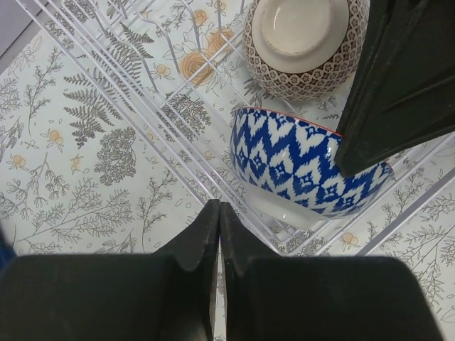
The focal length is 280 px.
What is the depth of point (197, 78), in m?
0.318
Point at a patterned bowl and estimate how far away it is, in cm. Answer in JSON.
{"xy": [283, 153], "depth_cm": 15.5}
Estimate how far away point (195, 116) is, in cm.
31.8
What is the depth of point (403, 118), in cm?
13.1
